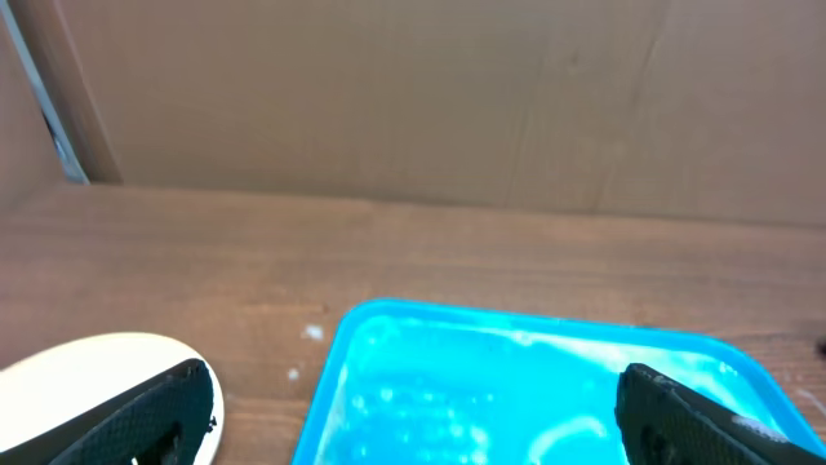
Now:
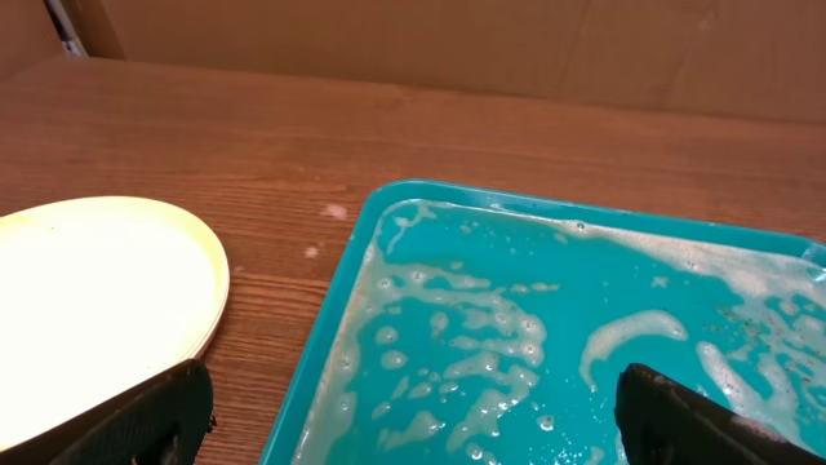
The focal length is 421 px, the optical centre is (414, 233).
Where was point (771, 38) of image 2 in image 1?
[672, 157]
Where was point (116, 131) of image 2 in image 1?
[115, 259]
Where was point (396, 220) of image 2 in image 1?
[367, 338]
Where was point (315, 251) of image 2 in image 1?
[296, 373]
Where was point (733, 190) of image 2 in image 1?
[654, 290]
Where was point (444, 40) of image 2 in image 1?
[406, 163]
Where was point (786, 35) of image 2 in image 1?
[683, 155]
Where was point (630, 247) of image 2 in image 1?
[565, 353]
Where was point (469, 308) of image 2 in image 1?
[429, 421]
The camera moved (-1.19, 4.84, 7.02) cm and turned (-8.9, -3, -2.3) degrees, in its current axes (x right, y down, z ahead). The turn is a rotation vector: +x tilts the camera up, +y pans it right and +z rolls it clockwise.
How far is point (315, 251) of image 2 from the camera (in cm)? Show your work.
Same point in image 1: (296, 373)
Lens distortion: small
Without the rotation = (296, 373) rotated by (8.9, 3, 2.3) degrees = (319, 298)
Disparity in y = 298 - 251 = 47 px
Pixels from centre = 298 - 233 = 65 px
Depth = (focal length · move down - pixels from centre · move ahead) / disparity = (421 · 4.84 - 65 · 7.02) / 47 = (2037.64 - 456.3) / 47 = 1581.34 / 47 = 33.6 cm
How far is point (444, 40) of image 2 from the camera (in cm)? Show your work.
Same point in image 1: (406, 163)
Lens distortion: small
Without the rotation = (406, 163) rotated by (8.9, 3, 2.3) degrees = (432, 94)
Disparity in y = 94 - 40 = 54 px
Pixels from centre = 94 - 233 = -139 px
Depth = (focal length · move down - pixels from centre · move ahead) / disparity = (421 · 4.84 - (-139) · 7.02) / 54 = (2037.64 - (-975.78)) / 54 = 3013.42 / 54 = 55.8 cm
